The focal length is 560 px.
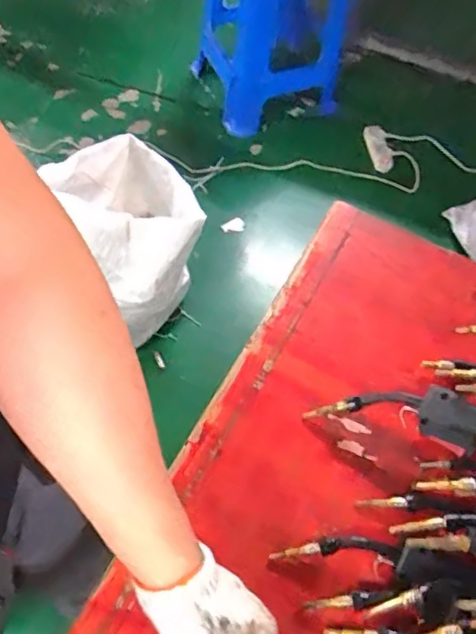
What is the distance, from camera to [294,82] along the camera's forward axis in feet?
6.348

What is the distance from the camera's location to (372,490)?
56.5cm

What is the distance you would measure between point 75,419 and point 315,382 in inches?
13.77

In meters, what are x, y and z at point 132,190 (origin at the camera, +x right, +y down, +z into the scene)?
(-0.281, -0.329, 1.509)

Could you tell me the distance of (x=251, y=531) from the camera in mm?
531

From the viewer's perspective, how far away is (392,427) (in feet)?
1.978

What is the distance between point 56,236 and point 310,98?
1826 mm

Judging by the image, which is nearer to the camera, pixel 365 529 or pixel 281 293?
pixel 365 529

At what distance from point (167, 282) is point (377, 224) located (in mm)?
761

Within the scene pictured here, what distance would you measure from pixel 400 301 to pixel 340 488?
0.241 m

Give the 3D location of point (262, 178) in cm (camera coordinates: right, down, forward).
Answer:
(7.1, -41.2, 174.1)

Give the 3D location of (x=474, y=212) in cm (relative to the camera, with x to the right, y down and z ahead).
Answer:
(67.4, -29.2, 166.7)

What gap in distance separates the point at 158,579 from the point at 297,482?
0.232m

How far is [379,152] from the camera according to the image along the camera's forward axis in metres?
1.833

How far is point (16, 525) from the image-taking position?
43.5 cm

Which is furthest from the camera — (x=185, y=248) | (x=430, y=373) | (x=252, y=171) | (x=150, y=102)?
(x=150, y=102)

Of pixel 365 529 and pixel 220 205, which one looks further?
pixel 220 205

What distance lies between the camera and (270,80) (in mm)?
1914

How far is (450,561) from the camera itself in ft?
1.631

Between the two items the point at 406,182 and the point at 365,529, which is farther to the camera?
the point at 406,182

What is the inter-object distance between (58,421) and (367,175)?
1710mm

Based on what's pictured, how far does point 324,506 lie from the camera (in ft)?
1.814

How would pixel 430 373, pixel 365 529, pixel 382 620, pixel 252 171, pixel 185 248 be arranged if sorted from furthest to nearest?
1. pixel 252 171
2. pixel 185 248
3. pixel 430 373
4. pixel 365 529
5. pixel 382 620
